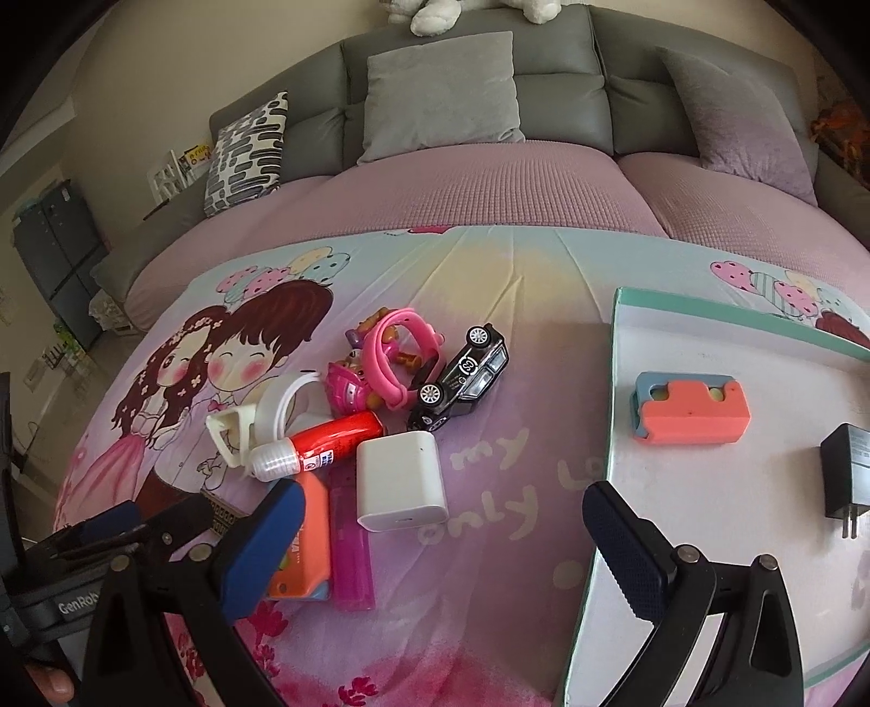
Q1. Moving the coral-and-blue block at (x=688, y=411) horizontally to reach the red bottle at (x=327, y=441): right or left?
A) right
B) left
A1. B) left

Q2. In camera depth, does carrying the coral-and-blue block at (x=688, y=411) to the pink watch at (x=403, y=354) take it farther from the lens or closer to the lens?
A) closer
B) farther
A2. B) farther

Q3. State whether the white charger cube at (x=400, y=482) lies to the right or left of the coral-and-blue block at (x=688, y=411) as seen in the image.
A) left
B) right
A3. A) left

